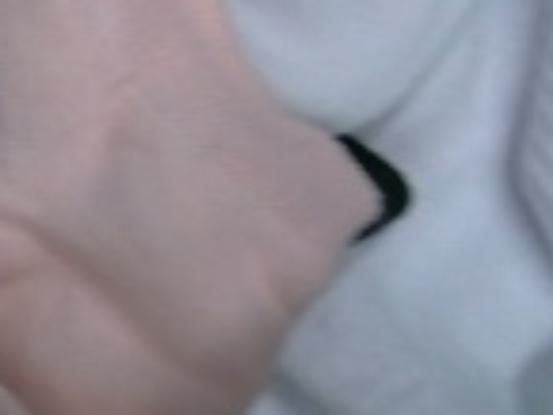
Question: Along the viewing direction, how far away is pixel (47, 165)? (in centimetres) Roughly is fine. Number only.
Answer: 12

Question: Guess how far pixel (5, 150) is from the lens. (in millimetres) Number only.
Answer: 116

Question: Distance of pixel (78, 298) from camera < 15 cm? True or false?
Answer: True.

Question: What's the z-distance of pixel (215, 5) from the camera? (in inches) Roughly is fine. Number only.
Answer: 5

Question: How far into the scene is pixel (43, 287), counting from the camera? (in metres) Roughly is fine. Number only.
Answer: 0.12

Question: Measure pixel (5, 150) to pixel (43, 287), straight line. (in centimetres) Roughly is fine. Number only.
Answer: 2

